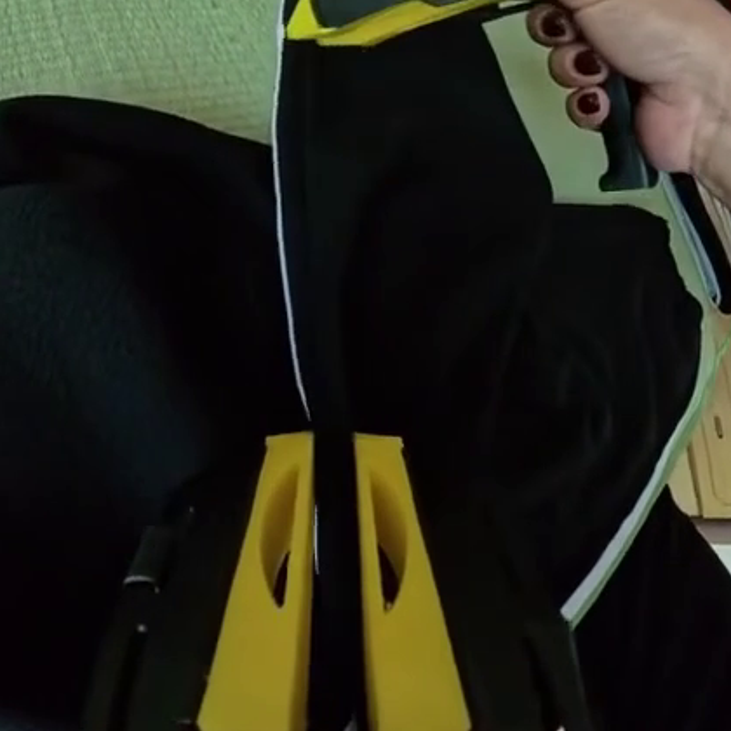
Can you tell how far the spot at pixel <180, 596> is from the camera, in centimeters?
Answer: I'd say 7.3 centimeters.
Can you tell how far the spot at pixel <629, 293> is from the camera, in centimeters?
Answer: I'd say 34.7 centimeters.
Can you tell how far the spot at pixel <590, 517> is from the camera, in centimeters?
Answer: I'd say 25.4 centimeters.
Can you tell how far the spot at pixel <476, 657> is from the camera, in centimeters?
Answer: I'd say 6.6 centimeters.
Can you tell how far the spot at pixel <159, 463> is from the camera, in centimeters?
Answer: I'd say 13.1 centimeters.
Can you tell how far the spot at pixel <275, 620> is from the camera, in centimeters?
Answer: I'd say 7.0 centimeters.
